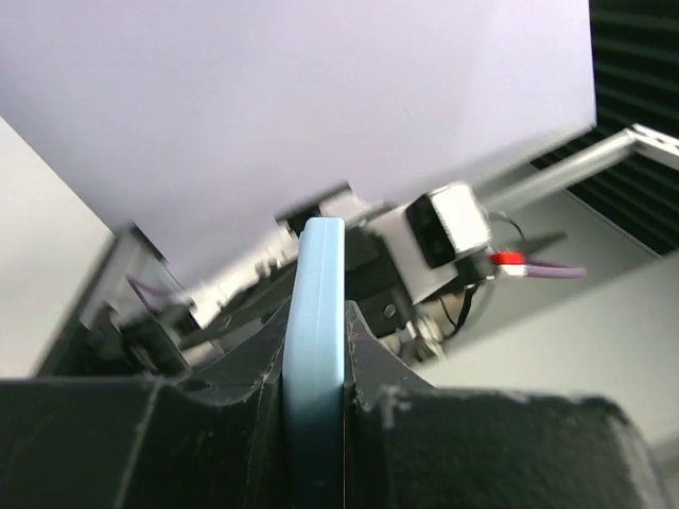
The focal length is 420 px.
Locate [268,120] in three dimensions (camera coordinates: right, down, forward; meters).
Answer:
(-0.118, -0.240, 0.719)

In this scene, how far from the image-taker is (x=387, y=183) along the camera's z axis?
33.33 inches

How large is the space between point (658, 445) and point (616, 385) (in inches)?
11.86

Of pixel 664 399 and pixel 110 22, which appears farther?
pixel 664 399

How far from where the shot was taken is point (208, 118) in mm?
691

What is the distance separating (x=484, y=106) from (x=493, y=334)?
2030 mm

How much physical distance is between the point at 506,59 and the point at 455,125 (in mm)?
143

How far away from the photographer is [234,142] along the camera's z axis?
2.377 ft

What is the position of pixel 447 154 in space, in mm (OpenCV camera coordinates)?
(222, -212, 842)

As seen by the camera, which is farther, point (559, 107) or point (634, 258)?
point (634, 258)

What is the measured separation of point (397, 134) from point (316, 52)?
0.212 meters

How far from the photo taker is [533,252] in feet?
2.317

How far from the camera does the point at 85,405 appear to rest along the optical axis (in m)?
0.033

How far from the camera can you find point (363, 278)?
0.824ft

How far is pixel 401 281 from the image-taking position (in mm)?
254

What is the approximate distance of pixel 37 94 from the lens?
0.613m

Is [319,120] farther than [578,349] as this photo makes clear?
No

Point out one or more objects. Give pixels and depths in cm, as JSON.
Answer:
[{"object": "case", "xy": [319, 256], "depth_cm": 11.3}]
